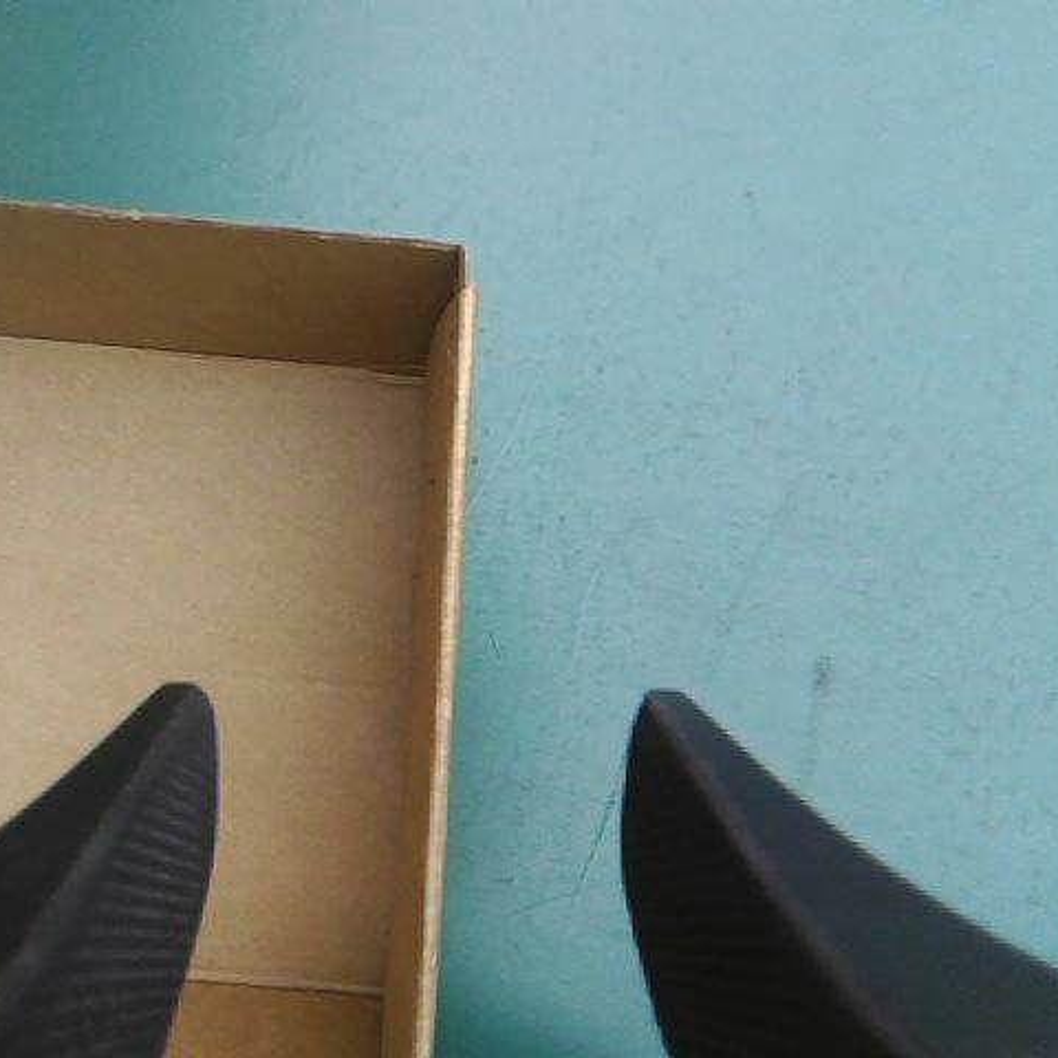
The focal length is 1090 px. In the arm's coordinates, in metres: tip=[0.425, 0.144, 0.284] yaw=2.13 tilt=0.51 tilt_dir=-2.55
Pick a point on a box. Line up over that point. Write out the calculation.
Box: pixel (47, 461)
Where the gripper would land: (418, 690)
Offset right in the picture ≈ -0.105 m
Offset up in the picture ≈ 0.060 m
Picture right, in the arm's axes = (cos(yaw), sin(yaw)) = (cos(2.13), sin(2.13)) = (-0.531, 0.848)
Picture up, in the arm's axes = (-sin(yaw), cos(yaw)) = (-0.848, -0.531)
Move = offset right · picture right + offset up · picture up = -0.105 · (-0.531, 0.848) + 0.060 · (-0.848, -0.531) = (0.005, -0.121) m
Goal = tip + move = (0.425, 0.144) + (0.005, -0.121) = (0.430, 0.023) m
Length of the move = √(0.005² + (-0.121)²) = 0.121 m
Lined up already (within 0.02 m)? 0.121 ≥ 0.02, so no
